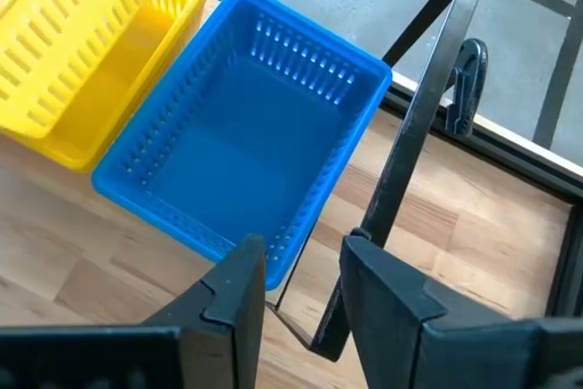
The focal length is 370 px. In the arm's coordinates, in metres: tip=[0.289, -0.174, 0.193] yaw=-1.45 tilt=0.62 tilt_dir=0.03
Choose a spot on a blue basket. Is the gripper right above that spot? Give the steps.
Blue basket: at (239, 149)
Going straight down, the gripper lands at: (276, 263)
Gap right in the picture ≈ -0.024 m
Gap up in the picture ≈ 0.088 m
Picture right, in the arm's axes = (cos(yaw), sin(yaw)) = (cos(-1.45), sin(-1.45)) = (0.121, -0.993)
Picture up, in the arm's axes = (-sin(yaw), cos(yaw)) = (0.993, 0.121)
Move = gap right * picture right + gap up * picture up = -0.024 * (0.121, -0.993) + 0.088 * (0.993, 0.121) = (0.084, 0.034) m
Target = tip + move = (0.289, -0.174) + (0.084, 0.034) = (0.373, -0.140) m
Distance to move = sqrt(0.084^2 + 0.034^2) = 0.091 m
Lined up (within 0.02 m)? 0.091 >= 0.02, so no
